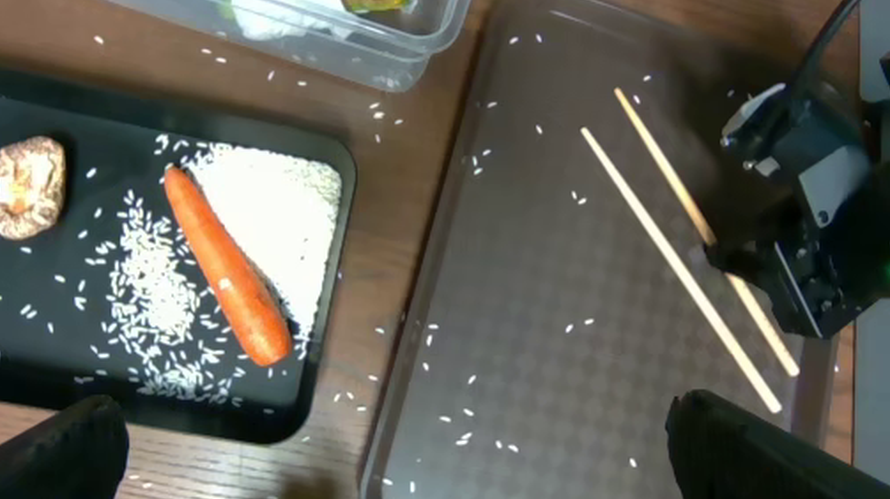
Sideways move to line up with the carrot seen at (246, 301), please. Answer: 9.1 cm to the left
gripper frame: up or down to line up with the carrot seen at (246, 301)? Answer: down
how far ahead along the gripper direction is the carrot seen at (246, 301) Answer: 21.9 cm
